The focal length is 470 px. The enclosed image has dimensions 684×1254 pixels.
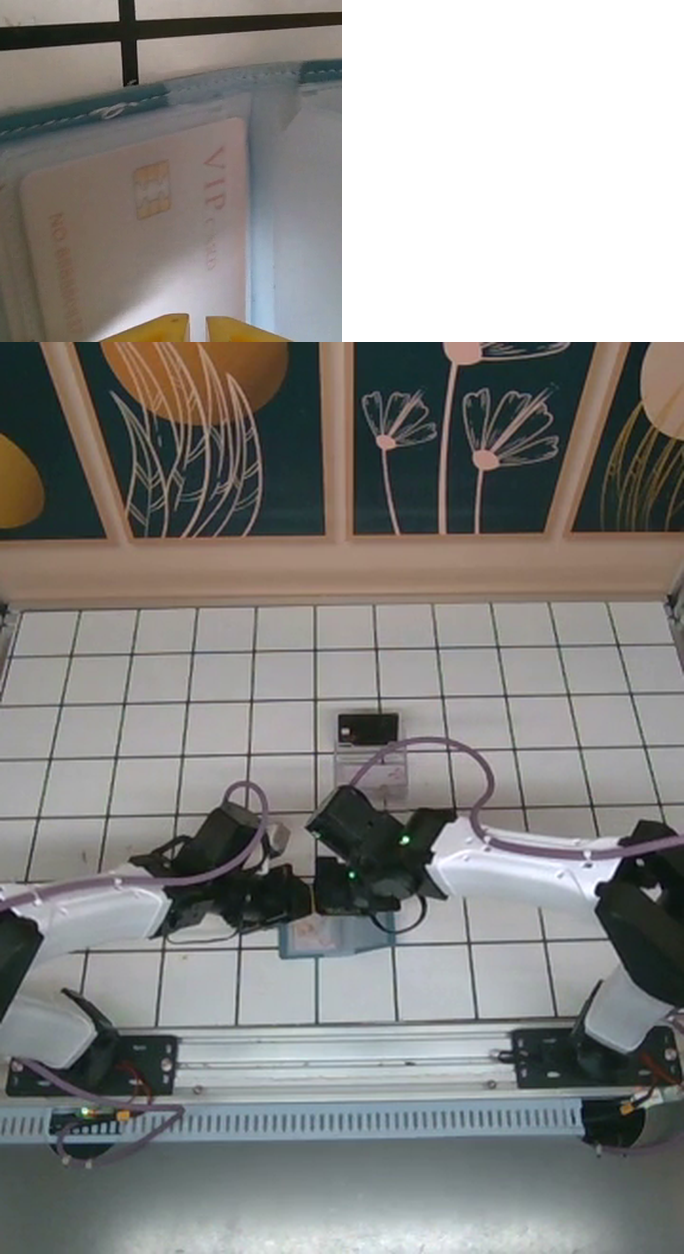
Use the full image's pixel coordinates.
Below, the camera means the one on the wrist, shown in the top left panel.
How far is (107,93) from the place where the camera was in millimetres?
97

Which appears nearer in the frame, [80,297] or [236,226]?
[80,297]

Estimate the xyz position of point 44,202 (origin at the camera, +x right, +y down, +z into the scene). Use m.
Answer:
(-0.023, 0.006, 0.086)

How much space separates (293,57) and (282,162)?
0.040 metres

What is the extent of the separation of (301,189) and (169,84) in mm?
38

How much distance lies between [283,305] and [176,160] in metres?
0.049

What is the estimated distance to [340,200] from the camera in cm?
9.6

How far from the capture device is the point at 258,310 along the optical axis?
5.10 inches

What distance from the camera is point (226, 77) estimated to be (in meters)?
0.113

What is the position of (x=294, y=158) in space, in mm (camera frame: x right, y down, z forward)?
(28, -3, 104)

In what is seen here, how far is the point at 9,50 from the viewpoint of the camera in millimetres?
83

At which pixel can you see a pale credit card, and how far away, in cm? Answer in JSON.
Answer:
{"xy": [134, 235], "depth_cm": 9.9}

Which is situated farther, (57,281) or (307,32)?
(307,32)

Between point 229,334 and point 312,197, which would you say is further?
point 312,197

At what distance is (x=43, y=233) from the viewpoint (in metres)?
0.087

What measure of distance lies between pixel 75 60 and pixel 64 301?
0.047 m

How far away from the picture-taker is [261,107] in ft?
0.368

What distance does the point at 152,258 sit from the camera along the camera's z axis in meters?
0.103
